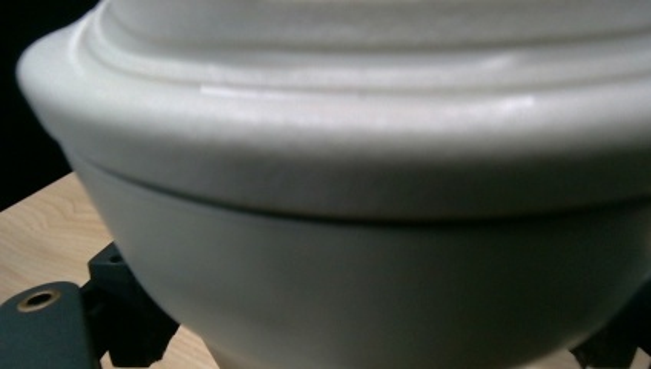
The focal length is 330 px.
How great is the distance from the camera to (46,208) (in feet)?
1.215

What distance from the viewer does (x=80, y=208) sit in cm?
36.2

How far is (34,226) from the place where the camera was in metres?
0.345

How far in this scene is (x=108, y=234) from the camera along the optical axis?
0.320m

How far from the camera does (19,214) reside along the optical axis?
36.6cm

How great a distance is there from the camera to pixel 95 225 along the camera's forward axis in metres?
0.334

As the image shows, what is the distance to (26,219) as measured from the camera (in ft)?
1.173
